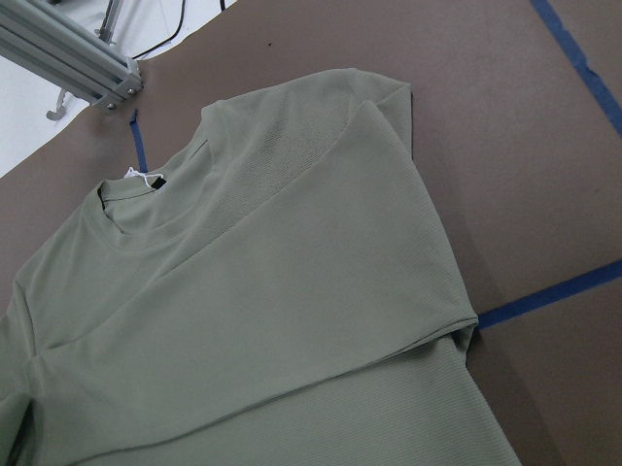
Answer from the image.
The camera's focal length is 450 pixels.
<question>Pixel (372, 149) — depth, in centimeters? Number only.</question>
<answer>37.3</answer>
<question>depth of pixel (501, 273)
(in centimeters) Number only.</question>
<answer>31.8</answer>
<question>Looking at this photo, would you say pixel (600, 346) is nearer to the camera than pixel (469, 251)?</question>
<answer>Yep</answer>
<question>Depth reading at pixel (311, 424), in centimeters? Number only.</question>
<answer>35.1</answer>
<question>Give me the depth of pixel (338, 160). (in centimeters) Number only.</question>
<answer>39.1</answer>
<question>What is the depth value of pixel (516, 277), in centimeters? Number only.</question>
<answer>31.3</answer>
<question>Not the pixel distance, the real one: how far is pixel (516, 277) from pixel (501, 273), in centimeters? Number only.</question>
<answer>1.0</answer>
